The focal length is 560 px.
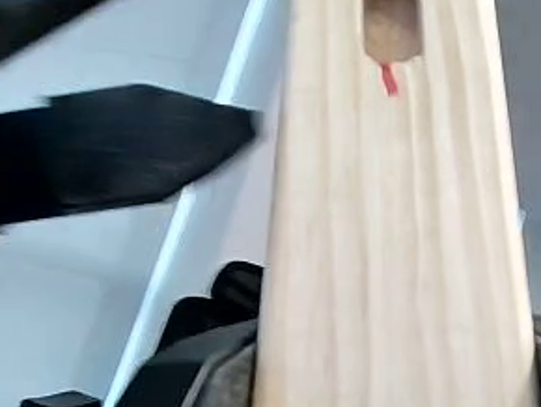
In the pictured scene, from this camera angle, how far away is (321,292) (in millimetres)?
84

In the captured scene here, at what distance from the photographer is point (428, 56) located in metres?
0.10

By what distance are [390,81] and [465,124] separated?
1.6cm

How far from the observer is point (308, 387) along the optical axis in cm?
7.7

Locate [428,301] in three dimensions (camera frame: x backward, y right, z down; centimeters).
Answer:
(-8.0, 2.3, 1.4)

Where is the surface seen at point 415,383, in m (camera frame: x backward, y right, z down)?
(-0.074, 0.020, 0.025)

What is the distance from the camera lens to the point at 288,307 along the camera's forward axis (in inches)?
3.30

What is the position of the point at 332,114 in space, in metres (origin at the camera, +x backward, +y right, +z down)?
(-0.099, 0.011, -0.015)

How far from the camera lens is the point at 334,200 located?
9.1 centimetres

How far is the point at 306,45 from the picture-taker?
0.351ft

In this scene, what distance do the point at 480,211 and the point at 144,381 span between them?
0.179 ft

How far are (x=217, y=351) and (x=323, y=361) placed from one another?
0.048 feet

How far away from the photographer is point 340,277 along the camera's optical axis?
85 mm

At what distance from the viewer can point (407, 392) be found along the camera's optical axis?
74 mm

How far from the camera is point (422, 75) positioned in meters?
0.10
